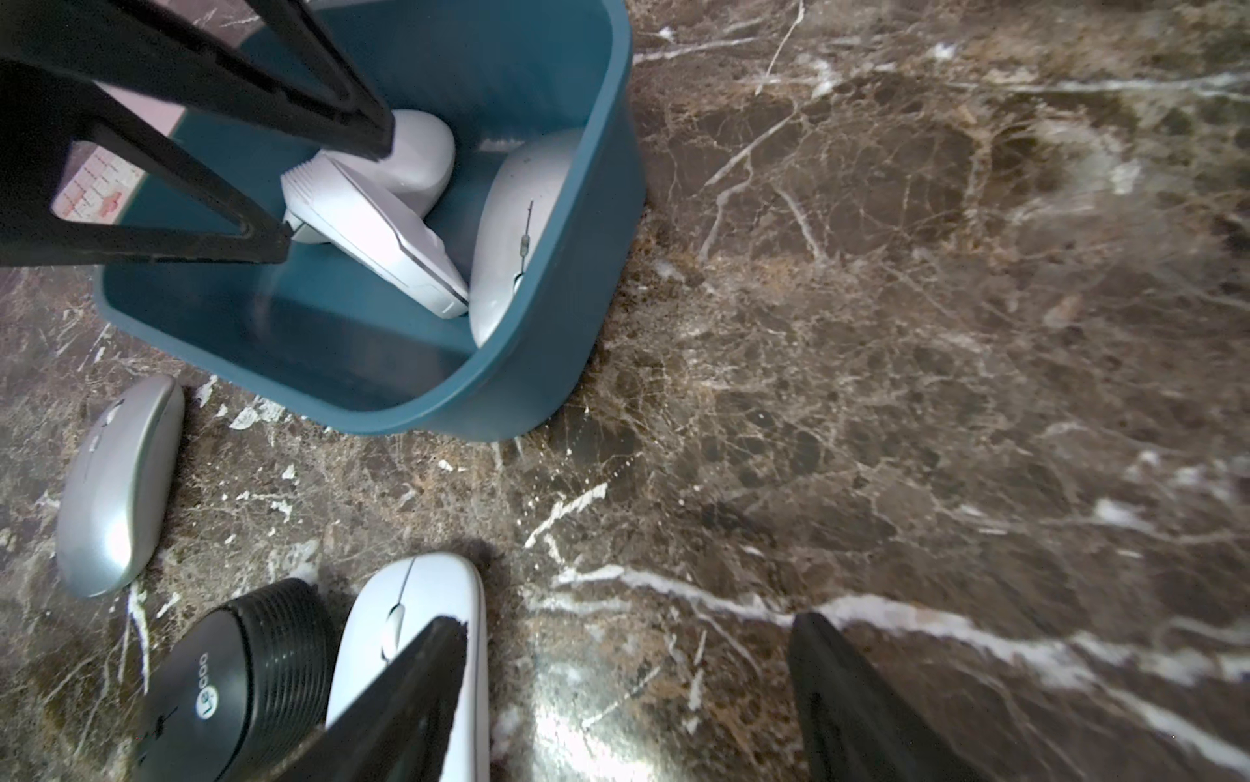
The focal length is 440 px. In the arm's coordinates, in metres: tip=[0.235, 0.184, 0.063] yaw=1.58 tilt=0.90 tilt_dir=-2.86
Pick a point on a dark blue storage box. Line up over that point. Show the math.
Dark blue storage box: pixel (301, 330)
Going straight down, the gripper lands at: (674, 623)
Gap right in the image ~ -0.202 m
Gap up in the image ~ 0.130 m
Image right, in the arm's axes = (cos(yaw), sin(yaw)) = (cos(1.58), sin(1.58)) = (-0.009, 1.000)
Image up, in the arm's axes = (-sin(yaw), cos(yaw)) = (-1.000, -0.009)
Move = gap right * image right + gap up * image up = -0.202 * (-0.009, 1.000) + 0.130 * (-1.000, -0.009) = (-0.128, -0.203) m
New position = tip + move = (0.235, 0.184) + (-0.128, -0.203) = (0.107, -0.019) m
Length of the move = sqrt((-0.128)**2 + (-0.203)**2) = 0.240 m
Lined up before moving (within 0.02 m)? 0.240 >= 0.02, so no
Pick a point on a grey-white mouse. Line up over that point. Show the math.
Grey-white mouse: pixel (114, 498)
Going straight down, the gripper lands at: (674, 623)
Gap right in the image ~ -0.277 m
Gap up in the image ~ 0.045 m
Image right, in the arm's axes = (cos(yaw), sin(yaw)) = (cos(1.58), sin(1.58)) = (-0.009, 1.000)
Image up, in the arm's axes = (-sin(yaw), cos(yaw)) = (-1.000, -0.009)
Move = gap right * image right + gap up * image up = -0.277 * (-0.009, 1.000) + 0.045 * (-1.000, -0.009) = (-0.043, -0.277) m
New position = tip + move = (0.235, 0.184) + (-0.043, -0.277) = (0.192, -0.093) m
Length of the move = sqrt((-0.043)**2 + (-0.277)**2) = 0.280 m
Lined up before moving (within 0.02 m)? 0.280 >= 0.02, so no
